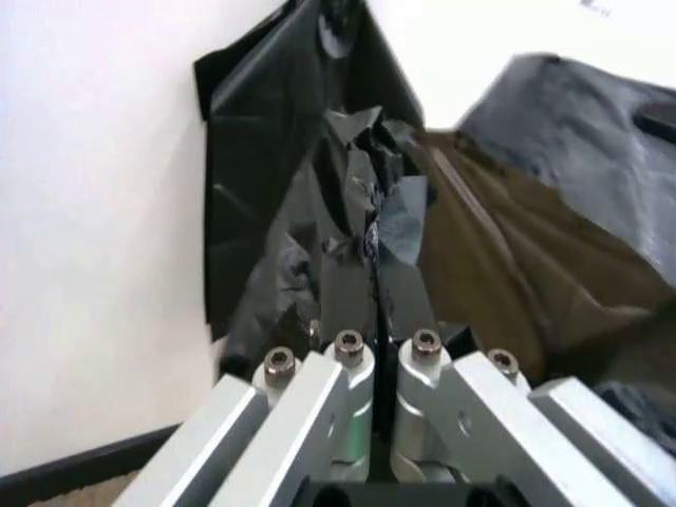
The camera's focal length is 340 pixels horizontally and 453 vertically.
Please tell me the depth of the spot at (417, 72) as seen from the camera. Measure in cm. 53.3 centimeters
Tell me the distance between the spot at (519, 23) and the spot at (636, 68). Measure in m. 0.445 meters
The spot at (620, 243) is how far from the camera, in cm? 16.5 centimeters
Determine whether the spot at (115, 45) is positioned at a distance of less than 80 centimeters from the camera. yep
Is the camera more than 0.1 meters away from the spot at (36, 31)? yep
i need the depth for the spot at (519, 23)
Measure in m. 0.598 meters
